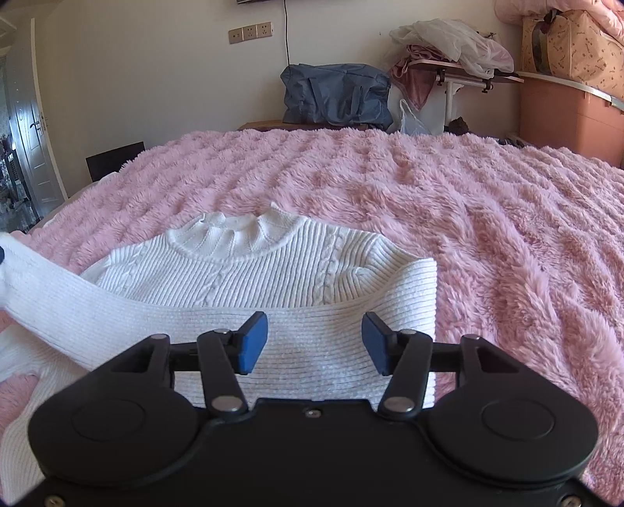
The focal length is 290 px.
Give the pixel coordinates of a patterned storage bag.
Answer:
(569, 43)

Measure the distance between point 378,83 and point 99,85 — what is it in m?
1.901

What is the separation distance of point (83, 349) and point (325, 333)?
197 mm

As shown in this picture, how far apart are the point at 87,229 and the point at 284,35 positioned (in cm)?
140.2

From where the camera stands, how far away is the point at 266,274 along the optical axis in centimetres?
26.0

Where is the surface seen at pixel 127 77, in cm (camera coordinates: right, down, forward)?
(-123.7, -115.0, 137.5)

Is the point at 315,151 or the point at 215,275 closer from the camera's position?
the point at 215,275

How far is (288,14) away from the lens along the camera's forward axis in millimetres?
1132

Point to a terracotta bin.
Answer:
(565, 117)

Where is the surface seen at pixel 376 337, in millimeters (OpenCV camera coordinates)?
(23, 33, 104)

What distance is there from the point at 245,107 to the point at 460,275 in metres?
1.572

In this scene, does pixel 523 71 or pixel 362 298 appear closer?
pixel 362 298

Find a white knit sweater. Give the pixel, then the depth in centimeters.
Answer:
(250,269), 26.8 centimeters

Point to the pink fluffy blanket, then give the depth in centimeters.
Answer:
[487,234], 25.7 centimeters

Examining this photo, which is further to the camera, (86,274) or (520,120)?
(520,120)

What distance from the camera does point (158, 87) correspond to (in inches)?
55.79

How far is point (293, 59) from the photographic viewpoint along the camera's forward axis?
1.281 meters

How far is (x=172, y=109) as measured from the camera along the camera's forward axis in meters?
1.499

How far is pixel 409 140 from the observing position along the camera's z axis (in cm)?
64.1

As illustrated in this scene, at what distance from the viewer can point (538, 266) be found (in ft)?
0.687

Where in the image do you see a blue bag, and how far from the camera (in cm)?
(335, 96), 118.5 cm

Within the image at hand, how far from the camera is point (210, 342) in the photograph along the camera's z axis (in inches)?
3.28
